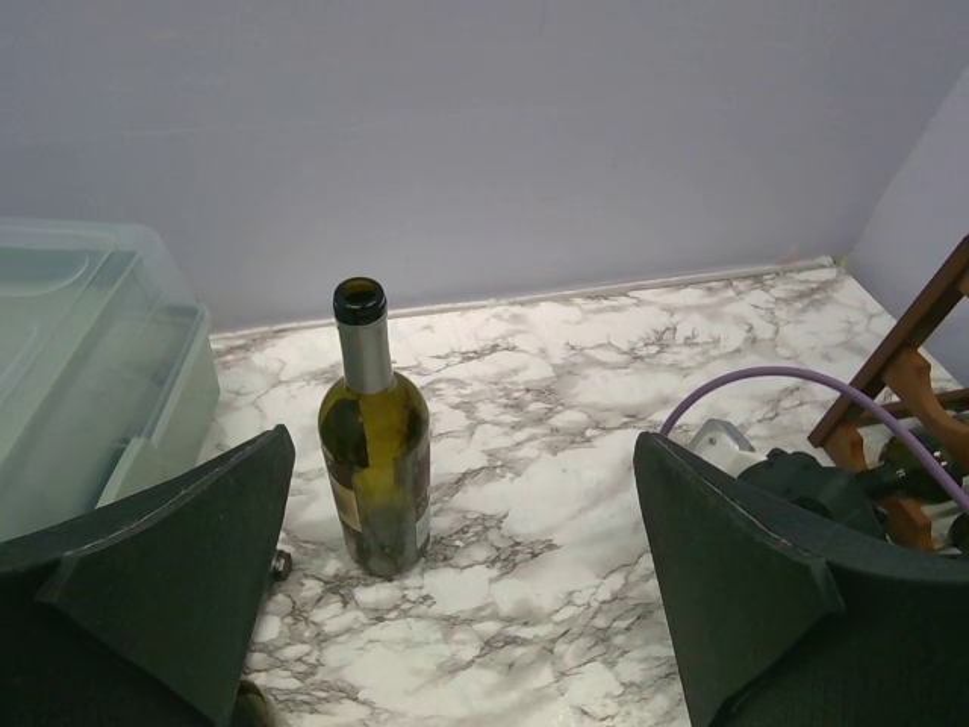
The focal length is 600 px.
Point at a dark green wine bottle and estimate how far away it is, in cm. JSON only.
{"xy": [374, 420], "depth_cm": 37.1}
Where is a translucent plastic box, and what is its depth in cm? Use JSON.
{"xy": [109, 386], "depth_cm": 42.2}
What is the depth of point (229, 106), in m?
0.528
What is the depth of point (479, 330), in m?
0.724
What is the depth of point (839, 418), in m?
0.601
